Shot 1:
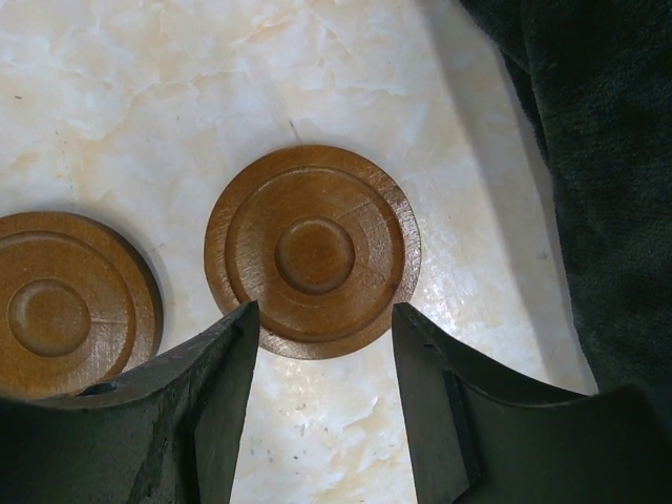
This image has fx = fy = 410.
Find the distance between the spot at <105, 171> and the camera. 209 millimetres
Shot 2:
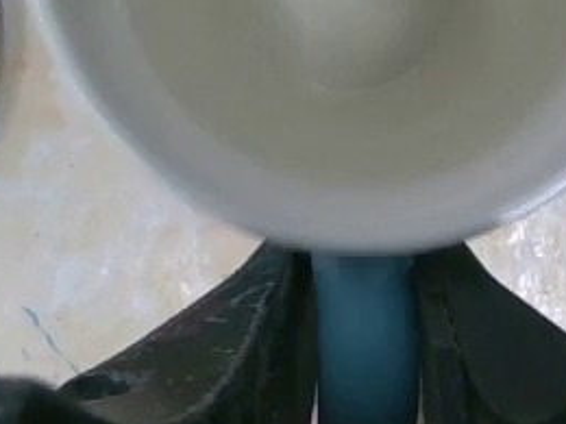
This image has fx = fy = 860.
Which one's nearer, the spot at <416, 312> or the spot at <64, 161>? the spot at <416, 312>
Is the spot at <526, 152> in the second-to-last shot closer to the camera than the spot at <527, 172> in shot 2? no
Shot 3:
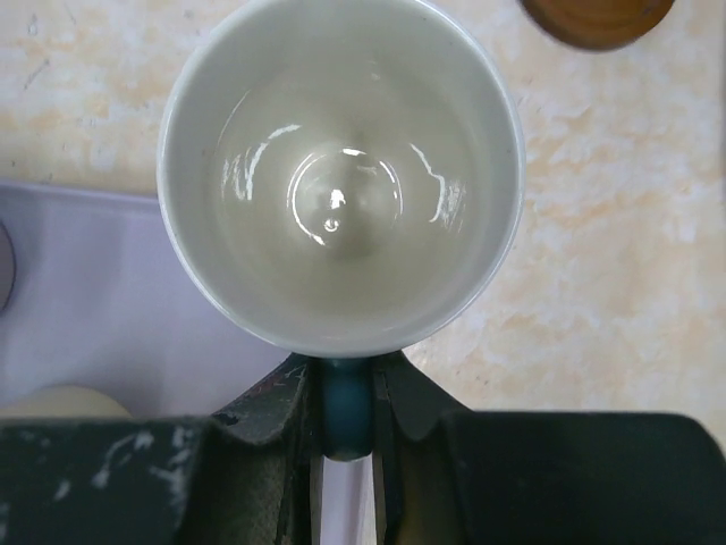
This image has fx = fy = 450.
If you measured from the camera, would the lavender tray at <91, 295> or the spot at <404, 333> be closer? the spot at <404, 333>
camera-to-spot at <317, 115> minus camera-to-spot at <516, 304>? -132 millimetres
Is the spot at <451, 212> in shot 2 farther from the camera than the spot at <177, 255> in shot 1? no
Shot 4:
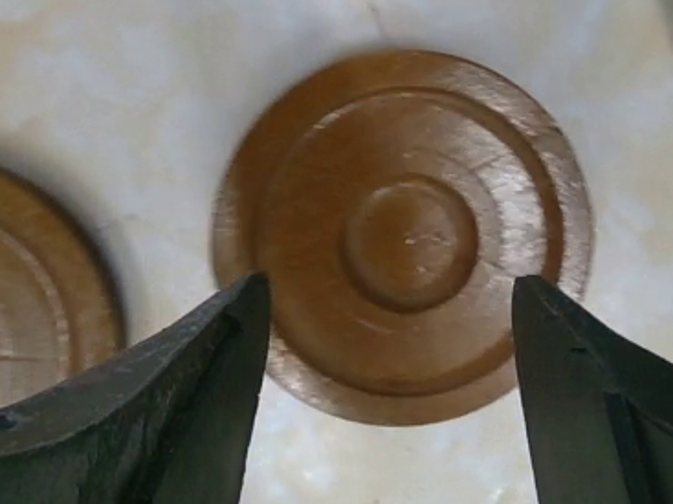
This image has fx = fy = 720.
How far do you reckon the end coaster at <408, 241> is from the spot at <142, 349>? 116 millimetres
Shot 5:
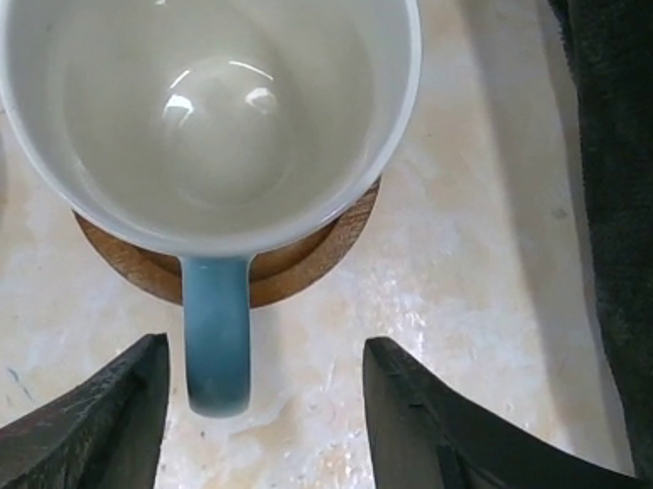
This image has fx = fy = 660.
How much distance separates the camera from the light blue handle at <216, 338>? 128 millimetres
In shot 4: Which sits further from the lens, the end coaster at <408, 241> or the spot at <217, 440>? the end coaster at <408, 241>
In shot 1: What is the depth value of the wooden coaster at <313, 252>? 212 millimetres
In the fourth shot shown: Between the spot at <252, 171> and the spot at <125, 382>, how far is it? 114 millimetres
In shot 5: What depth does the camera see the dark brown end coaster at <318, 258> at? 229 millimetres
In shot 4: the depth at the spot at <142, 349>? 105 millimetres
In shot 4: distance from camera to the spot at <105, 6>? 201 millimetres
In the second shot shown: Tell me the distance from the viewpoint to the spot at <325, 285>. 111 millimetres
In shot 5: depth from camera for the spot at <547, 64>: 251 millimetres
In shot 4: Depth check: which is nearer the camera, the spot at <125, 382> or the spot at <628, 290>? the spot at <125, 382>
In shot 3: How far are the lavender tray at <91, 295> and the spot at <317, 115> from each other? 170 millimetres
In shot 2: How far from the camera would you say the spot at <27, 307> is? 221 millimetres
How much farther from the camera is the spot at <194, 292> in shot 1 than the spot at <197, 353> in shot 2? 132 millimetres
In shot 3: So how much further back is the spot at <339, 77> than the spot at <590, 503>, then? 91 millimetres
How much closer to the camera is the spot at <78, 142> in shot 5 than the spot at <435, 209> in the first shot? 78 millimetres
